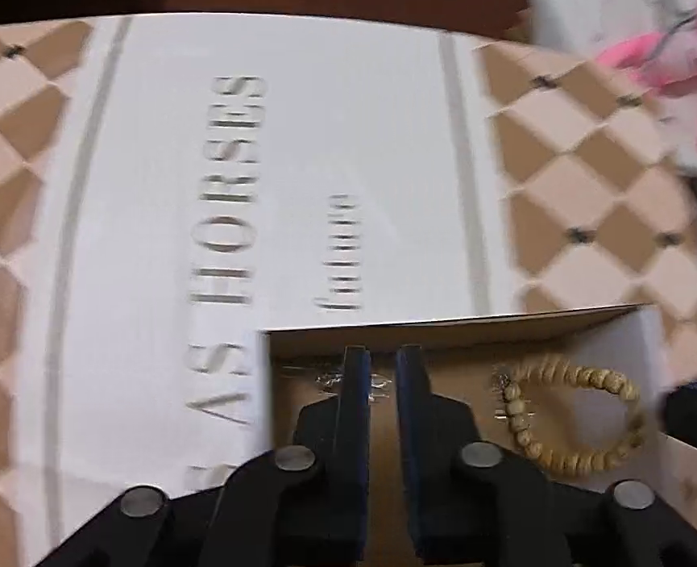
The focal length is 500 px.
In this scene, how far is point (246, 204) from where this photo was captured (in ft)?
0.854

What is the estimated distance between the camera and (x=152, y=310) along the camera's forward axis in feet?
0.779

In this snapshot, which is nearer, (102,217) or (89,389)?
(89,389)

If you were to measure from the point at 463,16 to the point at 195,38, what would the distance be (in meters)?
0.859

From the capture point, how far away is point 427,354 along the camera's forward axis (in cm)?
25.1

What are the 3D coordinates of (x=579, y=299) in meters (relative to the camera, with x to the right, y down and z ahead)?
(0.140, 0.012, 0.278)

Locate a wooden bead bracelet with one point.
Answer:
(579, 427)

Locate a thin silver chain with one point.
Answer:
(321, 373)

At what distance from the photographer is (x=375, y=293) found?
259mm

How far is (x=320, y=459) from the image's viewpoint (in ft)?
0.276

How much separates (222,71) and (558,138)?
0.229 meters

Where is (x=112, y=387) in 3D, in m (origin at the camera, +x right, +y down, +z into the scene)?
(-0.117, 0.054, 0.223)

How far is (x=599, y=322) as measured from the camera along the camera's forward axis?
22.8 cm

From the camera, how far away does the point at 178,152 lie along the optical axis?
0.262 meters

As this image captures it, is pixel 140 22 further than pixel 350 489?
Yes

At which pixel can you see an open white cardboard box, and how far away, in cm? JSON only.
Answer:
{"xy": [647, 343], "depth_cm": 19.9}

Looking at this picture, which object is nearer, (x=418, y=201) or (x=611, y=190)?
(x=418, y=201)

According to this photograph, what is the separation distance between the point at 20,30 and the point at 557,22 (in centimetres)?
78.1

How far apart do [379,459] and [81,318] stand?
0.166 m

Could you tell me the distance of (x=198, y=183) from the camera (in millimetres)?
259
